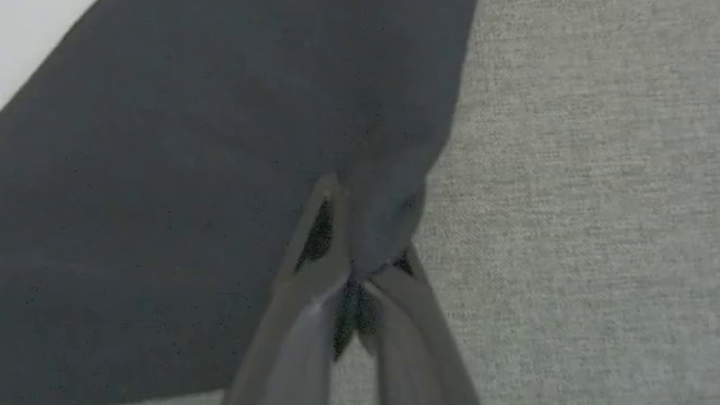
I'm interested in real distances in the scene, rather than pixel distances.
Now find how far point (x=0, y=352) is from point (x=657, y=42).
=> 177 millimeters
For this image, determine the depth of point (x=540, y=117).
=> 135 millimeters
What's the z-distance of point (x=620, y=42) from the camera?
=> 136 millimeters
the depth at point (x=13, y=244)?
=> 135 millimeters
